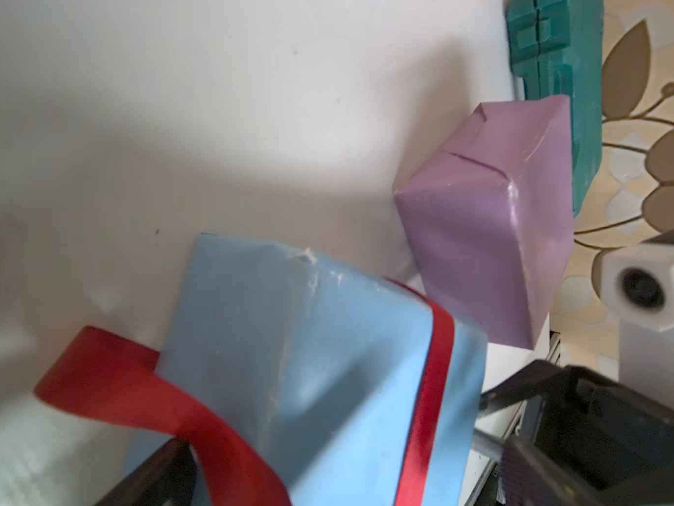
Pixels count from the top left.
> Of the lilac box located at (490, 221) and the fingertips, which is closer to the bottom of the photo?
the fingertips
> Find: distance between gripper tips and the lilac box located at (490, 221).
15 cm
